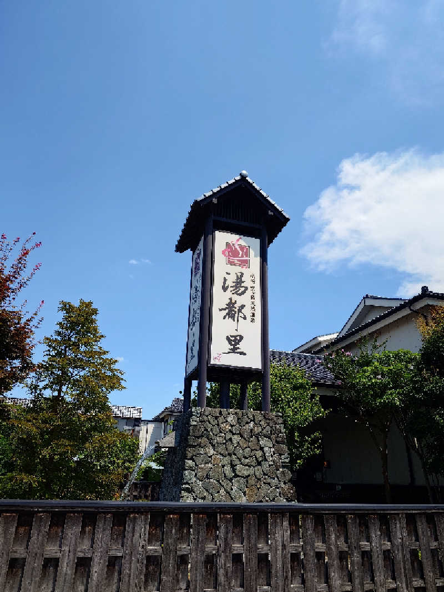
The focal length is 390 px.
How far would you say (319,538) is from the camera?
3535mm

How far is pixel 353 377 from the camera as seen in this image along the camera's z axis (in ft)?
51.6

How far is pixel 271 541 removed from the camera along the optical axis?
132 inches

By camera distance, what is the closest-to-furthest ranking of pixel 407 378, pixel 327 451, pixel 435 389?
pixel 435 389 < pixel 407 378 < pixel 327 451

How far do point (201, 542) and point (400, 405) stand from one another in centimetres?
1346

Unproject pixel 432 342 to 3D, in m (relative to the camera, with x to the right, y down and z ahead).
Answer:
(6.90, 1.54, 12.95)

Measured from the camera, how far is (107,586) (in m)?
2.92

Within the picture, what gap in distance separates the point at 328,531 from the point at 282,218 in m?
11.1

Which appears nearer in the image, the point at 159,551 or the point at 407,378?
the point at 159,551

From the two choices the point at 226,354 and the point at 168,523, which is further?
the point at 226,354

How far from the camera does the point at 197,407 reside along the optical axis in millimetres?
10734

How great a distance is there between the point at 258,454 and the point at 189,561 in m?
7.97

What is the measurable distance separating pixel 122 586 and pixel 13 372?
10384mm

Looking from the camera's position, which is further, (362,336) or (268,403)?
(362,336)

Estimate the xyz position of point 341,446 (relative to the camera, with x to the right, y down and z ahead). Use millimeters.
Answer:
(6385, 8052, 21141)

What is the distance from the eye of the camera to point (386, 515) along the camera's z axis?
12.5 feet

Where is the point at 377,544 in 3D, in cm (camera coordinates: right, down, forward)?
(145, 231, 367)

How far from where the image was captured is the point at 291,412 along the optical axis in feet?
48.5

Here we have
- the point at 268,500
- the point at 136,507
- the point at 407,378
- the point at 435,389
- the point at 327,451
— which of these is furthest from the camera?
the point at 327,451

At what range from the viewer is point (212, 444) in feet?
34.1

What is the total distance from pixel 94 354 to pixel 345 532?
1222 cm

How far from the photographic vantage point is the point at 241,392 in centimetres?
1279

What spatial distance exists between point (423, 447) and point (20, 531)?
14.4 metres
